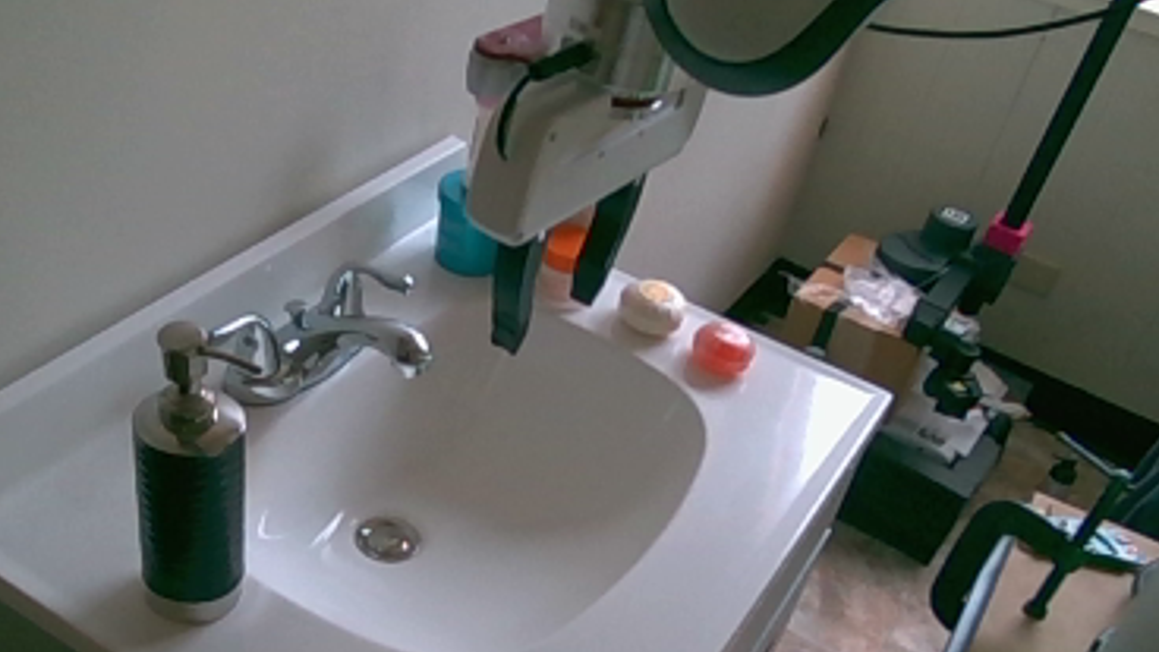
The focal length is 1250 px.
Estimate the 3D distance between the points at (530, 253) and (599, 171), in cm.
6.1
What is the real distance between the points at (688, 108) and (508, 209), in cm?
17.5
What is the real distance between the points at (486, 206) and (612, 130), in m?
0.097
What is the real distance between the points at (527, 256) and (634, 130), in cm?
9.7
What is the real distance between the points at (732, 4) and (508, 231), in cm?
19.0
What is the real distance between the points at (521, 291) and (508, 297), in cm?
1.4
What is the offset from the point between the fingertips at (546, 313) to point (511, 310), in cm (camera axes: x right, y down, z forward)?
-2.5, 0.6, -5.2
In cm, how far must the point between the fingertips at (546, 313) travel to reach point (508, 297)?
6.3
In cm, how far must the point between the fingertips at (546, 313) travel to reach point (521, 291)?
7.1
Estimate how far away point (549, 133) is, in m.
0.651
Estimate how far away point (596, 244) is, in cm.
81.3
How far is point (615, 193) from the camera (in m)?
0.786
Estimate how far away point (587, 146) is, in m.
0.698
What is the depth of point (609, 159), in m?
0.721
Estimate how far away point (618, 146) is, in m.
0.722
